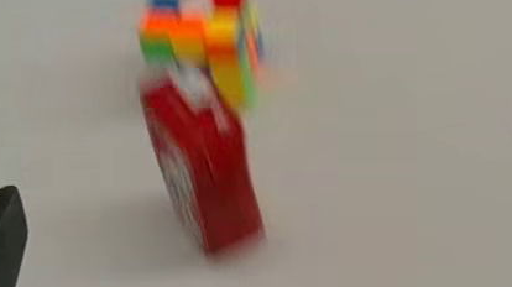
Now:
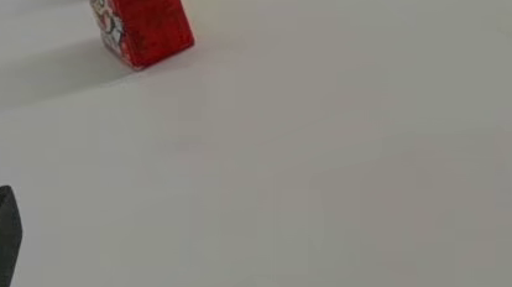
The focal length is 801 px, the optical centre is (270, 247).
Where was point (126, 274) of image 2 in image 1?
out of view
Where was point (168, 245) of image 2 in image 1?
out of view
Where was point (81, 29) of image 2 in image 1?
[147, 163]
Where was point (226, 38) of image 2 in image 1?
[298, 225]
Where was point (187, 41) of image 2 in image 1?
[261, 228]
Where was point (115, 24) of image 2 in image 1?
[198, 221]
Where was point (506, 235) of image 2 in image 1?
out of view
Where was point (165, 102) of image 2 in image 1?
out of view
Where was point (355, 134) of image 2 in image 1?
out of view
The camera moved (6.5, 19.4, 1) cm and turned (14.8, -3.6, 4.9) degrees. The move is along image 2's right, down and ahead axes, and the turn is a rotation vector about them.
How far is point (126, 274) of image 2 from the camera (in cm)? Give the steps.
Match in image 1: out of view, so can't triangulate
Depth ≈ 27.3 cm
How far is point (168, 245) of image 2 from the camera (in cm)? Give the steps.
Match in image 1: out of view, so can't triangulate
Depth ≈ 28.0 cm
